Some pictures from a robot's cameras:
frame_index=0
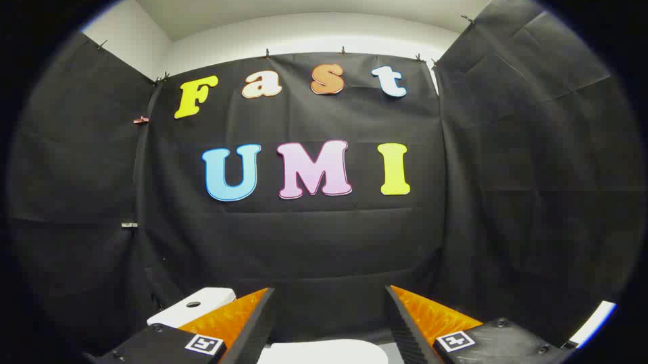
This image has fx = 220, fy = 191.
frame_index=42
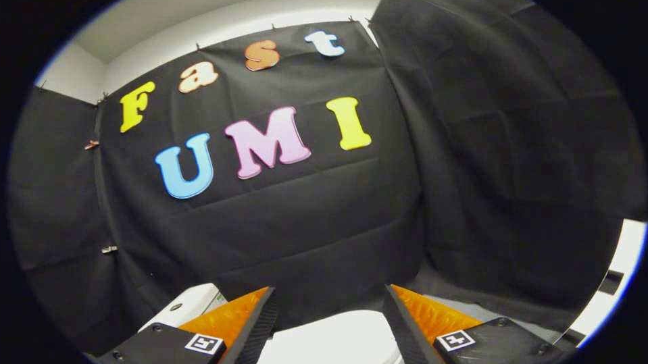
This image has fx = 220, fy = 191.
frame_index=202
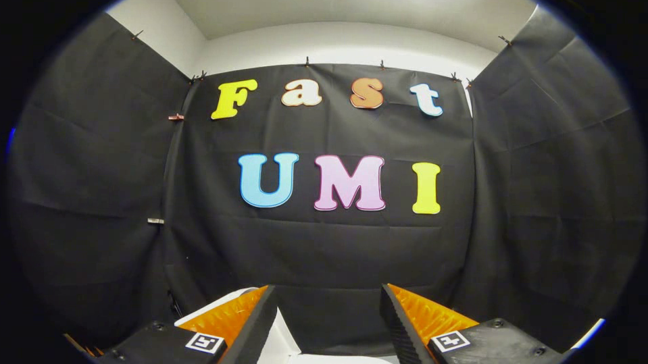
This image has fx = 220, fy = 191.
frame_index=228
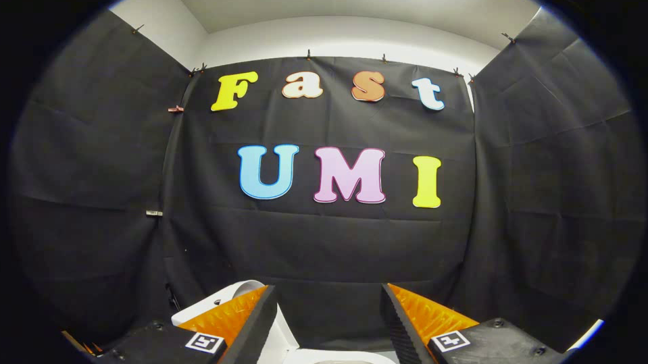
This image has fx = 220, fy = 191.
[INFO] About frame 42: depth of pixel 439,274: 100 cm
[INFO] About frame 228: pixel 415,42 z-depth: 142 cm
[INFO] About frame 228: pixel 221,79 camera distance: 133 cm
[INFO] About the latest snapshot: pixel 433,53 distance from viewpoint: 138 cm
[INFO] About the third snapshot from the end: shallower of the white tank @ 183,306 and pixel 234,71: the white tank @ 183,306
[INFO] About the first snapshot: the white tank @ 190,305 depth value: 44 cm
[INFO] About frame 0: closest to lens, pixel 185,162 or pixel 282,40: pixel 185,162
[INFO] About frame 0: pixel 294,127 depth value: 114 cm
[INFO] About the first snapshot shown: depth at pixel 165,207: 95 cm
